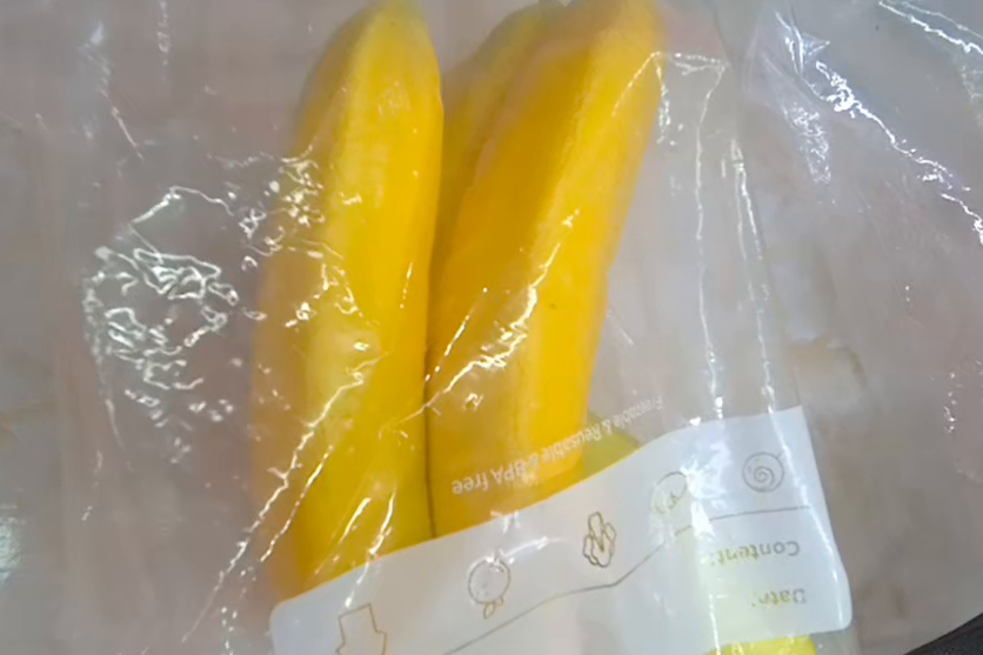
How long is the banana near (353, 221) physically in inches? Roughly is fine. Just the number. 5
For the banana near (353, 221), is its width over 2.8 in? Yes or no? No.
